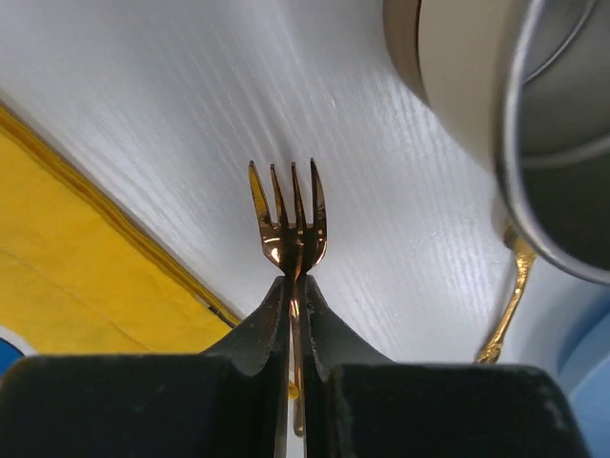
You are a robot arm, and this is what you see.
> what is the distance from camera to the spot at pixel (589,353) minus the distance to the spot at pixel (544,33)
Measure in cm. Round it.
8 centimeters
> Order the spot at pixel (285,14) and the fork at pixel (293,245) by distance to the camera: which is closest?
the spot at pixel (285,14)
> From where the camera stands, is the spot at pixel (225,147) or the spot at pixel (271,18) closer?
the spot at pixel (271,18)
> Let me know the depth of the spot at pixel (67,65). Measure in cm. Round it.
11 centimeters
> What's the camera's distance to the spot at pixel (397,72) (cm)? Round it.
11 centimeters
